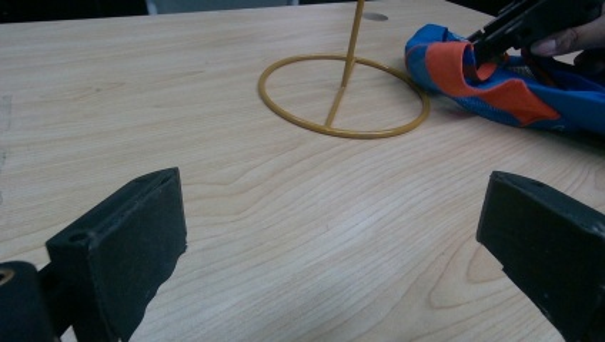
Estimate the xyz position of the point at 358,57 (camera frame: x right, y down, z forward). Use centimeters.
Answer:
(6.5, -13.2, 35.9)

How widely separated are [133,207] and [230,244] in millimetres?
98

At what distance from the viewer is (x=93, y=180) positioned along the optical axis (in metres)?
0.185

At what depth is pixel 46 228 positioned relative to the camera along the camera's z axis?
0.515 feet

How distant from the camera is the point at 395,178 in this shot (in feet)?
0.686

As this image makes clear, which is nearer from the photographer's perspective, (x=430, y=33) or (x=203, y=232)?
(x=203, y=232)

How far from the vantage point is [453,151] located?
0.239m

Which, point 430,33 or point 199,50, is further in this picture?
point 199,50

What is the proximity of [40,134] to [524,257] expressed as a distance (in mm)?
278

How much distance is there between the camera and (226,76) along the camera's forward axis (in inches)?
11.91

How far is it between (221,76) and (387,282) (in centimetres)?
24.3

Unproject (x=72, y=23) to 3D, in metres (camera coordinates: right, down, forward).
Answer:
(-0.284, -0.182, 0.378)

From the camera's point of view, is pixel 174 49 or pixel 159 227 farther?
pixel 174 49

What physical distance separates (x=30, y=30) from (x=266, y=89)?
0.295 m

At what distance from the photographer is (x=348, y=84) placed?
0.310 meters

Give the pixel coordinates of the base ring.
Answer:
(343, 96)

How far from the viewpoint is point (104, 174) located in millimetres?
190

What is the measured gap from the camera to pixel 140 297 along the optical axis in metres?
0.069
